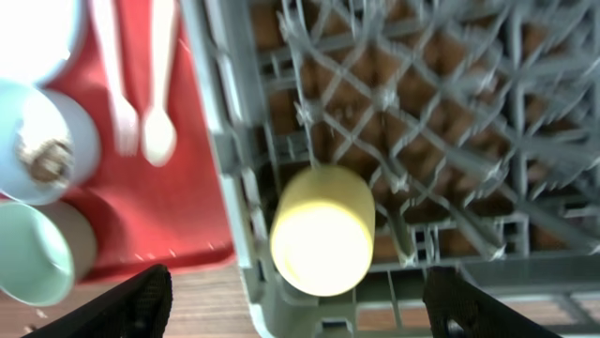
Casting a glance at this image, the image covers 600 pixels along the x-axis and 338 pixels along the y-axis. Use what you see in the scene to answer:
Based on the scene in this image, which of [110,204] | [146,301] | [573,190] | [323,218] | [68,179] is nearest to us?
[146,301]

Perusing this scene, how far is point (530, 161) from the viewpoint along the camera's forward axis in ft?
0.797

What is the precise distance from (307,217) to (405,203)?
0.450 feet

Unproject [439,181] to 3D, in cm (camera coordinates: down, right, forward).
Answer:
(1.2, 12.4, 26.5)

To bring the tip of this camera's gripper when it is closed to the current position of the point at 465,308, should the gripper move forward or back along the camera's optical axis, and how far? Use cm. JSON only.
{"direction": "back", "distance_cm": 2.3}

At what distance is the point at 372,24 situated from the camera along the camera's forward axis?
24.3 cm

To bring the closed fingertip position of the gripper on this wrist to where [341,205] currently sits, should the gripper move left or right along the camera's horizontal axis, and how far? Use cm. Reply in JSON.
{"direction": "right", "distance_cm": 2.5}

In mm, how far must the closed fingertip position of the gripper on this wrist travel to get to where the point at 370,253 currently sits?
81

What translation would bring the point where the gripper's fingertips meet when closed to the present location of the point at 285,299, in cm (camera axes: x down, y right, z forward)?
(7.1, -0.9, 15.2)

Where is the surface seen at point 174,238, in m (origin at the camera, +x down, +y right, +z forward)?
(0.076, -0.133, 0.330)

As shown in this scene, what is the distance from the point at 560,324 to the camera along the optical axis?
7.58 inches

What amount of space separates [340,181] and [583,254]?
0.712ft

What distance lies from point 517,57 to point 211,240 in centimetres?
31.9

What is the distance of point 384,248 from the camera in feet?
0.932

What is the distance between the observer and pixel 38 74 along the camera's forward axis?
0.316 meters

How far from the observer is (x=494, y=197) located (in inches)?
10.13

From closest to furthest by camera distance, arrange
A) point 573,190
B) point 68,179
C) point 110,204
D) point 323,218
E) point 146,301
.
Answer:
1. point 146,301
2. point 323,218
3. point 573,190
4. point 68,179
5. point 110,204

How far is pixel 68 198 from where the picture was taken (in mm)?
345

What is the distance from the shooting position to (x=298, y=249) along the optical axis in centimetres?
16.6

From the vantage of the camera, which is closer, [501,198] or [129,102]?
[501,198]

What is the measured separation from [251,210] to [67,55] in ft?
0.844

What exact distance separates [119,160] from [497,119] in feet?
1.183

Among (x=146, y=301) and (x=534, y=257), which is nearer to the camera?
(x=146, y=301)

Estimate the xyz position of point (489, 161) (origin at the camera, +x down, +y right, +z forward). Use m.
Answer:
(-0.005, 0.159, 0.249)

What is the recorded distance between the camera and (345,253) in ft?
0.534

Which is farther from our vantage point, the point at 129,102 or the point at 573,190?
the point at 129,102

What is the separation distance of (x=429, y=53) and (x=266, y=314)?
240 millimetres
